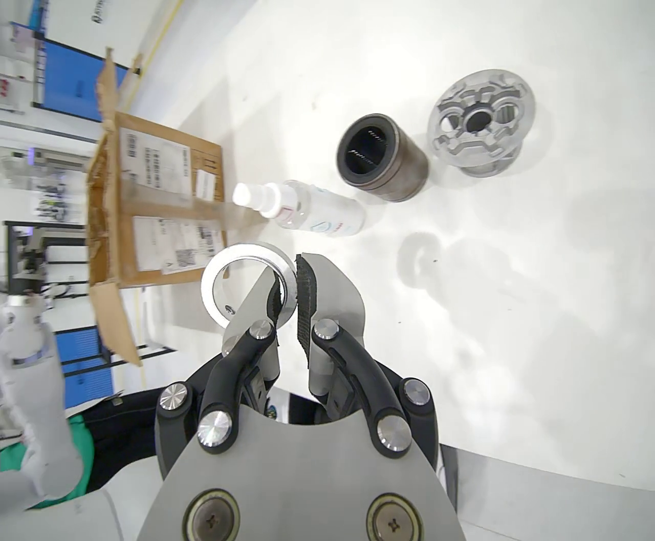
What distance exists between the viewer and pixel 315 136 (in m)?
0.296

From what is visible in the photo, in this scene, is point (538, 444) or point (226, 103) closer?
point (538, 444)

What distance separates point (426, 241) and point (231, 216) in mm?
317

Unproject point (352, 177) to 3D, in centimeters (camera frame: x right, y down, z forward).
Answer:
(2.6, -6.5, 18.3)

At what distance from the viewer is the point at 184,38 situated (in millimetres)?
2125

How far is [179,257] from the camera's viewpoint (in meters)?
0.357

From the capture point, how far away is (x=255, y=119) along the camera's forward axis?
37.6cm

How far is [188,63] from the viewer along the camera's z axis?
206.3 centimetres

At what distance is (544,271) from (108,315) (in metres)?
0.539

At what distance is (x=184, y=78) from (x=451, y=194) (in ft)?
9.323

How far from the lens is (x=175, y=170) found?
36.2 cm

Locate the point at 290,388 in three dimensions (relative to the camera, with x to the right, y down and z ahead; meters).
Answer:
(-0.036, 0.170, 0.332)

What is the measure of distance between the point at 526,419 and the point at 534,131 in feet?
0.684

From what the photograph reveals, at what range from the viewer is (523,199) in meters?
0.167

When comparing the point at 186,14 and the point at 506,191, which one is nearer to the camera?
the point at 506,191

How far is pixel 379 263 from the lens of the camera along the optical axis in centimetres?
24.5

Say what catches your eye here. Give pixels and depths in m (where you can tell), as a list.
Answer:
- silver metal ring [215, 288]
- bottle [307, 209]: 0.189 m

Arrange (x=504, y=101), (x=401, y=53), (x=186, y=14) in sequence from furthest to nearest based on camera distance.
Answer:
1. (x=186, y=14)
2. (x=401, y=53)
3. (x=504, y=101)
